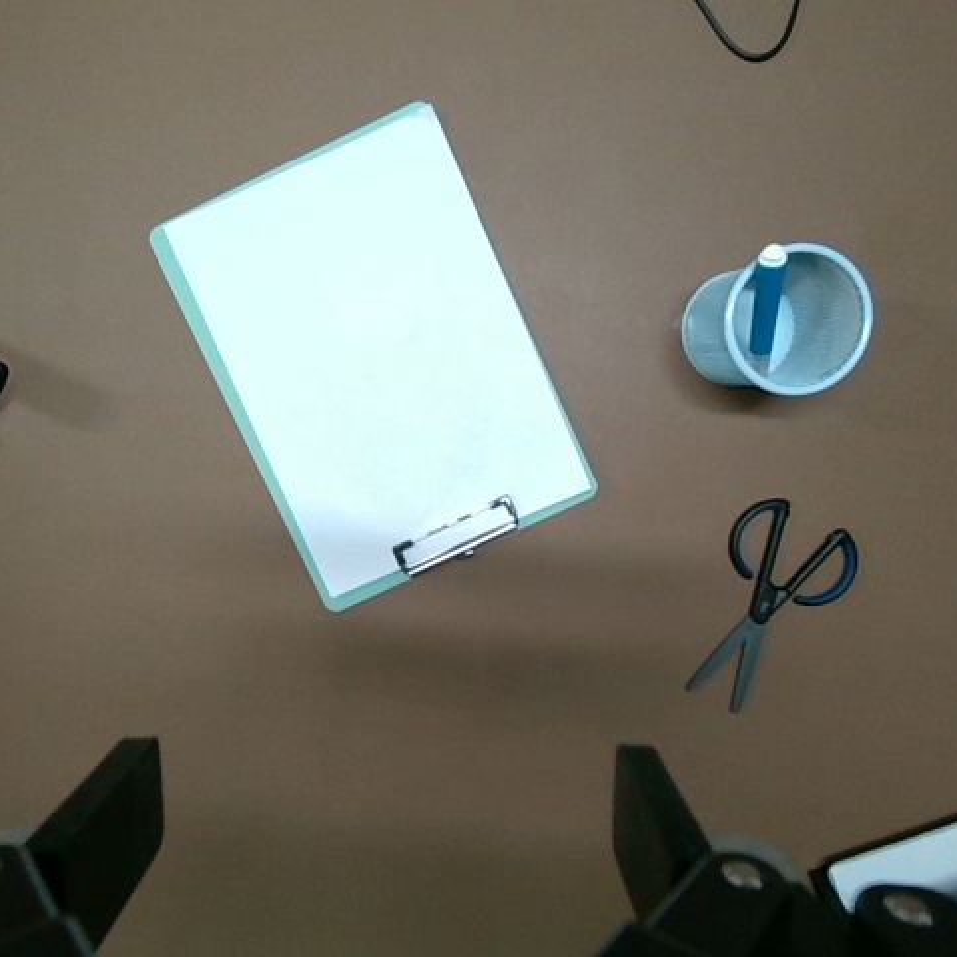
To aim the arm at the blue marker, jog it 0.208 metres right and 0.134 metres up.
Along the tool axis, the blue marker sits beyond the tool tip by 0.317 metres.
